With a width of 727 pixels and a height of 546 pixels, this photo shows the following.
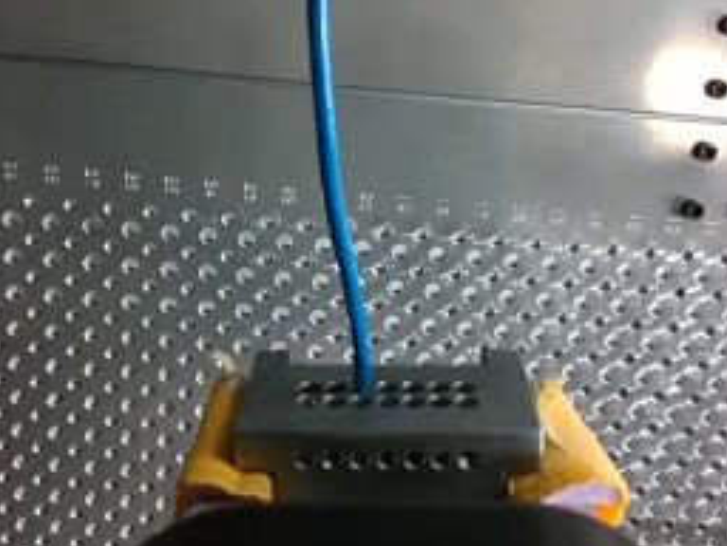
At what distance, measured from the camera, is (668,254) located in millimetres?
448

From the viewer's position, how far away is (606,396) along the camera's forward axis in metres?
0.471

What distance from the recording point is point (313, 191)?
0.439 meters

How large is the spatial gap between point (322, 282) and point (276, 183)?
0.191ft

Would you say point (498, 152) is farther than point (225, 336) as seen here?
No

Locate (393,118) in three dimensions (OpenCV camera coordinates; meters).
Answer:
(0.015, -0.077, 0.428)

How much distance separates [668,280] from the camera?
0.452 metres

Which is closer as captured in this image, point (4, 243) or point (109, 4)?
point (109, 4)

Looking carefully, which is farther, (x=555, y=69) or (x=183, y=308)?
(x=183, y=308)

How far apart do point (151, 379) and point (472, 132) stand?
21.7 centimetres

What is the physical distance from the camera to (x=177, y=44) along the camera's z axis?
1.375 ft

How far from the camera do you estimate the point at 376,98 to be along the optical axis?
16.76 inches

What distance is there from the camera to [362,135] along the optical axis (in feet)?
1.413

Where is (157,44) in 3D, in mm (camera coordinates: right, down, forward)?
(-100, -111, 419)

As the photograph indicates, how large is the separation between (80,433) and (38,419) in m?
0.025

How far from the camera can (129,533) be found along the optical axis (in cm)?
49.9

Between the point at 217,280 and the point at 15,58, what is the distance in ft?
0.475

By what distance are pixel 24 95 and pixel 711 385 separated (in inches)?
15.43

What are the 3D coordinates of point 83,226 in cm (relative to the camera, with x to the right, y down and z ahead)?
(-14.4, -2.4, 44.5)

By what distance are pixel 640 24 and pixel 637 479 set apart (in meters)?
0.249

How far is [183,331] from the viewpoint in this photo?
0.461 meters
